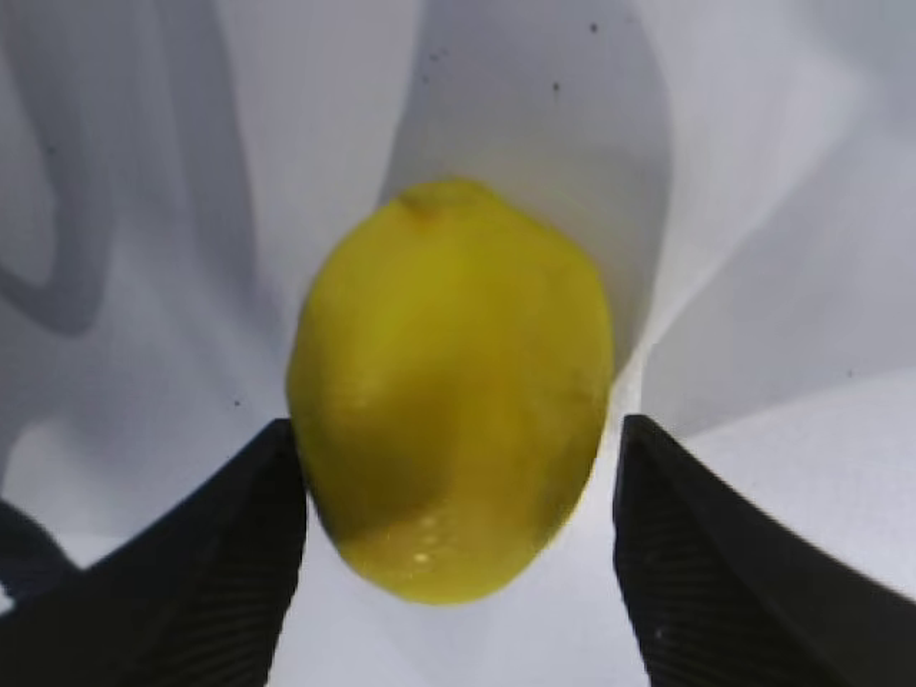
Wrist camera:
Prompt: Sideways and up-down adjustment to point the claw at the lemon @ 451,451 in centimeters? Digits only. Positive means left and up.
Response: [0.1, 1.4]

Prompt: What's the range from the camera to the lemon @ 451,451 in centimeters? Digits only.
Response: 10.2

